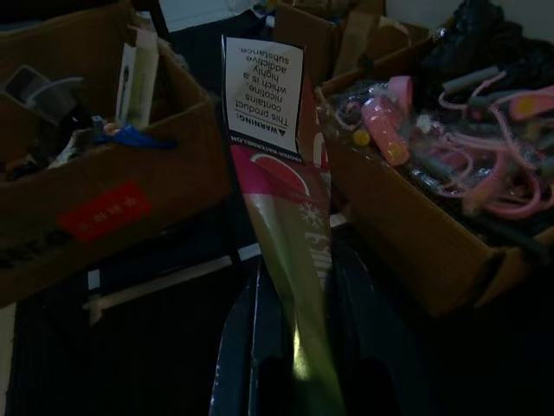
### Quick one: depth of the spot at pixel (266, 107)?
Roughly 102 mm

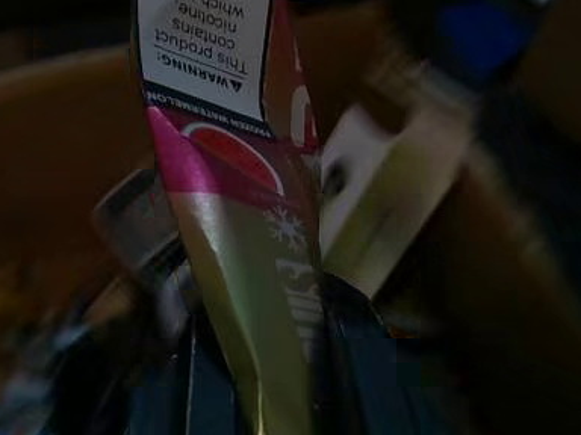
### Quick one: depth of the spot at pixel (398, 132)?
Roughly 318 mm

